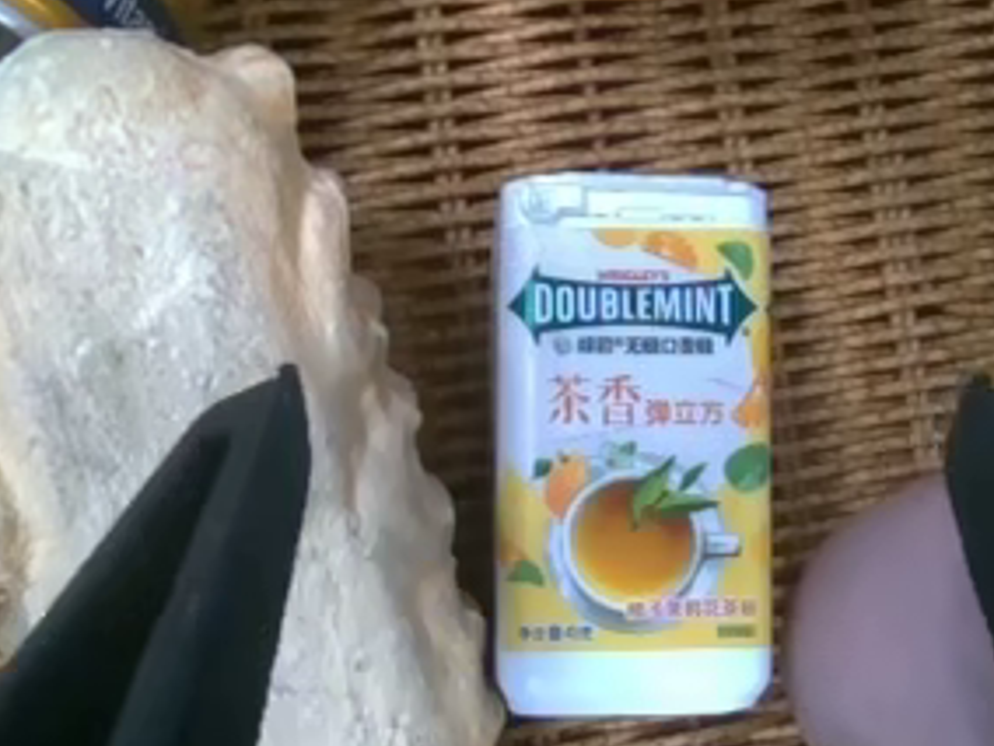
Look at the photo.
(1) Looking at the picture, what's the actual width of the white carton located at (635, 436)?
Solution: 40 mm
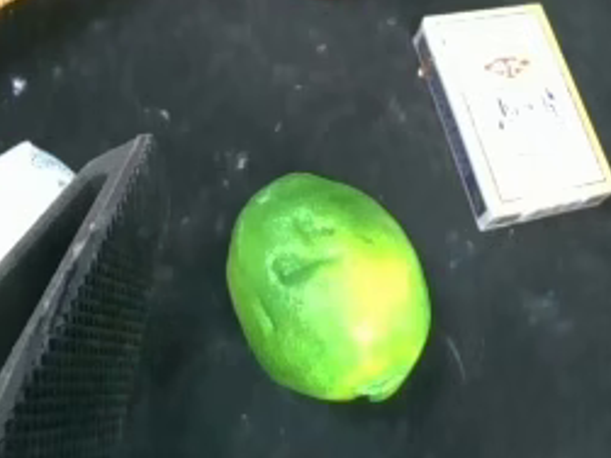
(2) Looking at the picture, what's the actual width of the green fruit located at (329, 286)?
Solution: 65 mm
